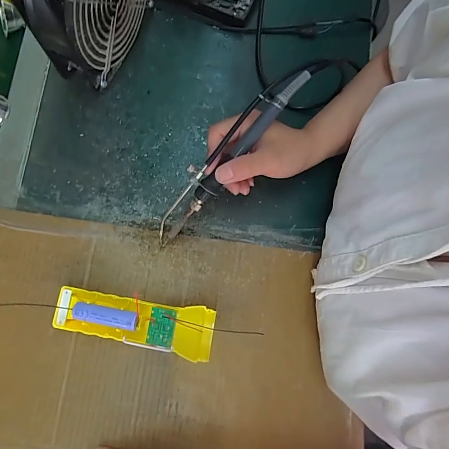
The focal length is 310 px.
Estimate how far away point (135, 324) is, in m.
0.302
